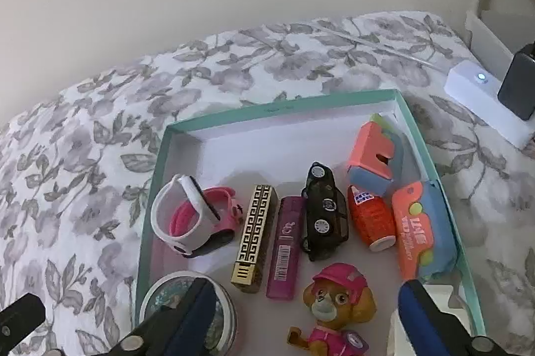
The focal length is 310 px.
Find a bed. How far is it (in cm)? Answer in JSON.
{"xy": [51, 169], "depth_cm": 31.8}
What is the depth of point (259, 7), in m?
0.403
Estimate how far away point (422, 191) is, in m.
0.208
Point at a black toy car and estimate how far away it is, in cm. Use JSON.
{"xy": [324, 211], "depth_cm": 20.7}
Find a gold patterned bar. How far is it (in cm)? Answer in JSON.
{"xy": [255, 238], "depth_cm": 21.4}
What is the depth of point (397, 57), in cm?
34.5
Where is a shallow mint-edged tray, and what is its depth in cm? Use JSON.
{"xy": [279, 110], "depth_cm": 28.0}
